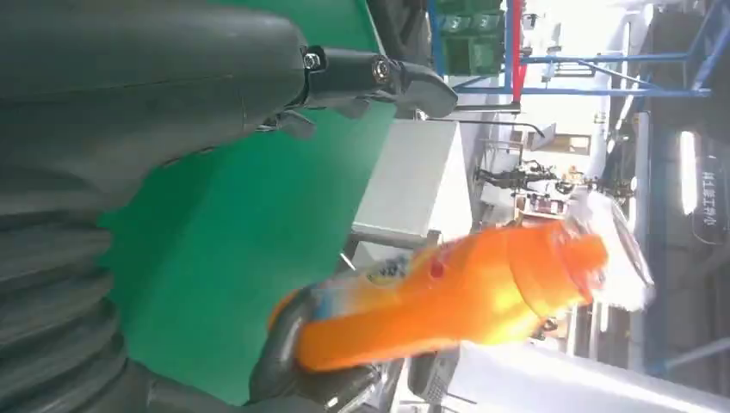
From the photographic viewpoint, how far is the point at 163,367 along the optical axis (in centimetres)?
36.9

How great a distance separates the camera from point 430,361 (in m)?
1.277
